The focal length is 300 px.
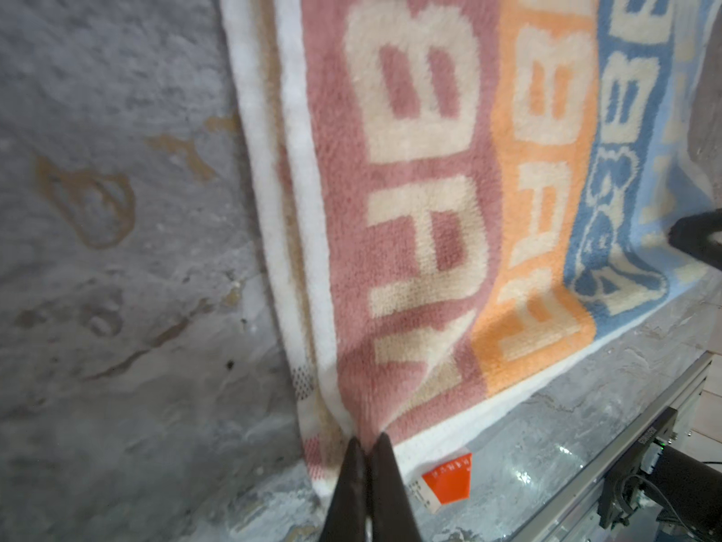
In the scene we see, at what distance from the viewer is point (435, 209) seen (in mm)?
91

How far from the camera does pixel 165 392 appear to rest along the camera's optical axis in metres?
0.073

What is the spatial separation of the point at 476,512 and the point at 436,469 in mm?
77

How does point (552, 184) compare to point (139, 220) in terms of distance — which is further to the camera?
point (552, 184)

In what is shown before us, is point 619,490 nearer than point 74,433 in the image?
No

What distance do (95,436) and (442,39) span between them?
0.121 metres

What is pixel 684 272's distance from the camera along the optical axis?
16.2 centimetres

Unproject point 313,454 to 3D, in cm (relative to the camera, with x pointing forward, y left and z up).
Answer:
(9.6, 1.5, -5.5)

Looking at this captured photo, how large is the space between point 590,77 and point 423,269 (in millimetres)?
97

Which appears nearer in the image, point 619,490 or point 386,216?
point 386,216

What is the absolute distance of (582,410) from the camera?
0.735 ft

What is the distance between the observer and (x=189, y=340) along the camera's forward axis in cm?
7.3

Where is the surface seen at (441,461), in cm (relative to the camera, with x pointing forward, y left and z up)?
(12.4, -3.4, -7.5)

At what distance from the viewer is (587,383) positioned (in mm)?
217

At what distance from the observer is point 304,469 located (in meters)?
0.098

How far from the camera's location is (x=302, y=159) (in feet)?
0.237

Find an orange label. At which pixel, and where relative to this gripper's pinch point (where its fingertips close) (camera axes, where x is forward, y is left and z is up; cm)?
(448, 477), offset (3.3, -3.5, -2.8)

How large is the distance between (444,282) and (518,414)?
0.120m
